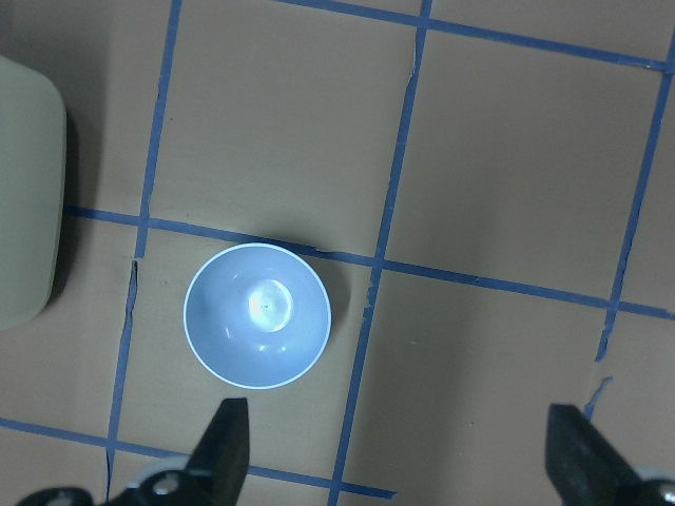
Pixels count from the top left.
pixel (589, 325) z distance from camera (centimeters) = 49.3
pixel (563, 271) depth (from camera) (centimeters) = 48.9
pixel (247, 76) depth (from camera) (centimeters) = 48.1
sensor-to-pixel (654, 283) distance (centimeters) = 48.8
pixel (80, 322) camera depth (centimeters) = 50.7
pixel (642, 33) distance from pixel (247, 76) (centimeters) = 38.3
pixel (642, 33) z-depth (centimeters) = 46.6
